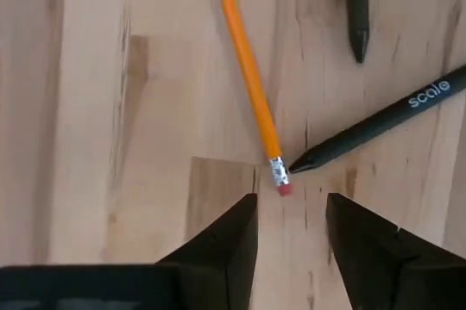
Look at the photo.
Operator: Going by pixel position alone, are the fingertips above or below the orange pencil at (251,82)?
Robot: below
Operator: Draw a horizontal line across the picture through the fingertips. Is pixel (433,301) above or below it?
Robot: below
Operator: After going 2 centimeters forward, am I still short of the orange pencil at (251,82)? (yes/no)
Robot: yes
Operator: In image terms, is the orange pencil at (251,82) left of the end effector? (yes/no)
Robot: yes
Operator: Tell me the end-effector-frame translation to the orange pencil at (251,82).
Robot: left 2.0 centimeters, up 4.1 centimeters, forward 4.8 centimeters
